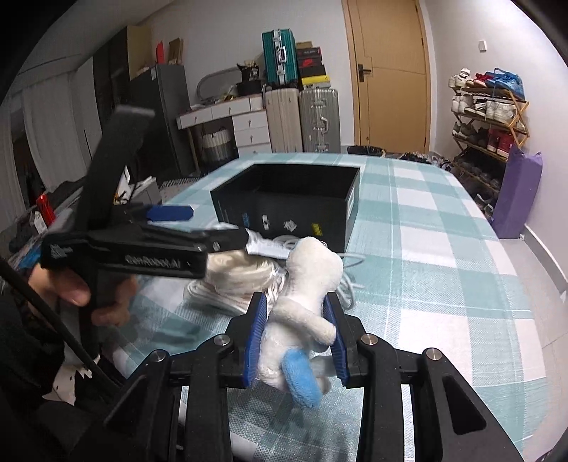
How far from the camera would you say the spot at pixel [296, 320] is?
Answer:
3.7 in
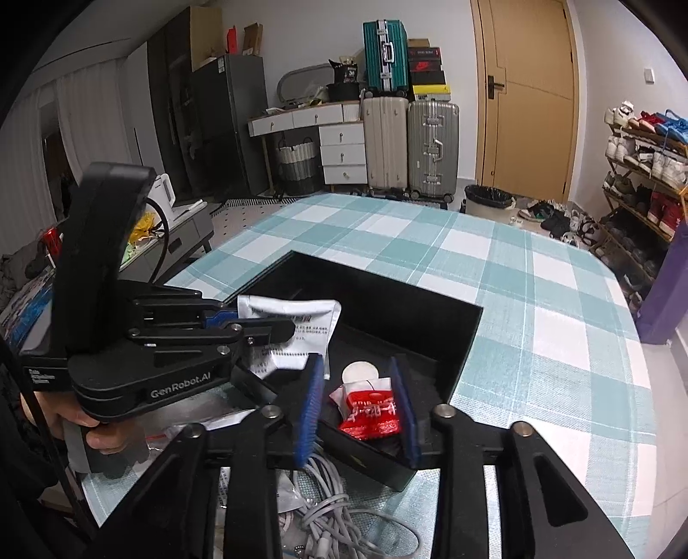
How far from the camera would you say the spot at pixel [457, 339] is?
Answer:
7.5 in
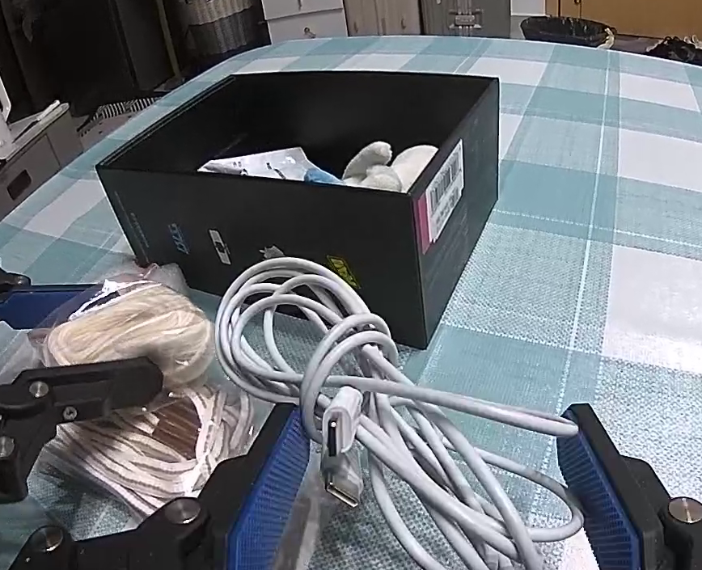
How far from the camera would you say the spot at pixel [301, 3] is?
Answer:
70.9 in
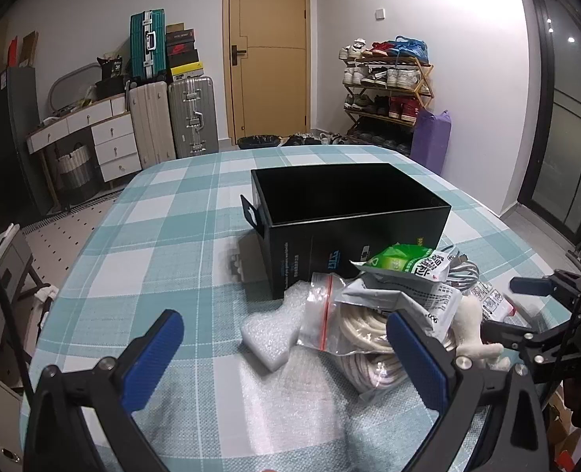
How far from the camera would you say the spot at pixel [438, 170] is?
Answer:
52.1 in
